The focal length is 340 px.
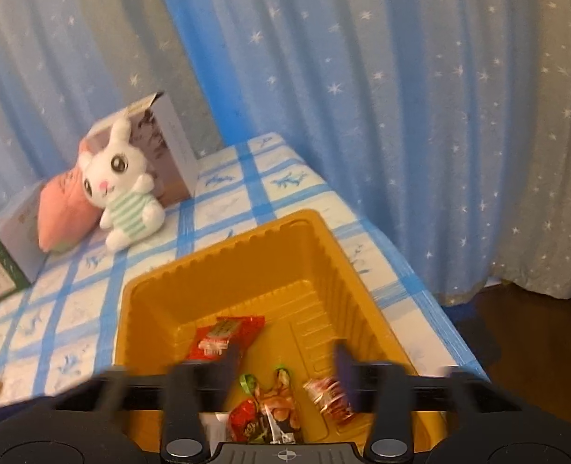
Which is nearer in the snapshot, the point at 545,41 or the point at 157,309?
the point at 157,309

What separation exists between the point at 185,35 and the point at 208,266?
56.0 centimetres

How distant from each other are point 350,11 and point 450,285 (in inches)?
34.30

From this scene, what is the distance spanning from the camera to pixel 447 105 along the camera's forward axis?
72.7 cm

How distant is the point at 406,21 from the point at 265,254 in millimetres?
579

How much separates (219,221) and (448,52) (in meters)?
0.616

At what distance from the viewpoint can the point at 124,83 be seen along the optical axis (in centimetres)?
64.1

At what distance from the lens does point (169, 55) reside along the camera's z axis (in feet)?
2.099

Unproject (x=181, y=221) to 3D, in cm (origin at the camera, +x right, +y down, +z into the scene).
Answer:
(-16.6, -1.8, 54.6)

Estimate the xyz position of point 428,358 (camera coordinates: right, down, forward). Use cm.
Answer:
(11.6, 10.1, 25.5)

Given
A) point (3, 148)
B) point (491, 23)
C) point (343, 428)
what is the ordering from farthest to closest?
point (3, 148)
point (491, 23)
point (343, 428)

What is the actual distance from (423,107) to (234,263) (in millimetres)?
602

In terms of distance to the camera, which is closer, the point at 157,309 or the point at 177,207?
the point at 157,309

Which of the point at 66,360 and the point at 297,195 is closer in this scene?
the point at 66,360

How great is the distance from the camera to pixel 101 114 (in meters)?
0.759

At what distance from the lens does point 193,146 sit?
0.754 metres

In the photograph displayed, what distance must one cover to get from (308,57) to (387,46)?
16.3 centimetres

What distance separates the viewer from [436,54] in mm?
656

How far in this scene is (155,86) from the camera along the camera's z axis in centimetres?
65.8

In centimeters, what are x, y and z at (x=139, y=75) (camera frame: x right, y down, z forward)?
(-30.0, -33.1, 63.4)

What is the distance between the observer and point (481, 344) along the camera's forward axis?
0.998m

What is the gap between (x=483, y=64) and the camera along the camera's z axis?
0.651 meters

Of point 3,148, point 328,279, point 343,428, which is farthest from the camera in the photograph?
point 3,148
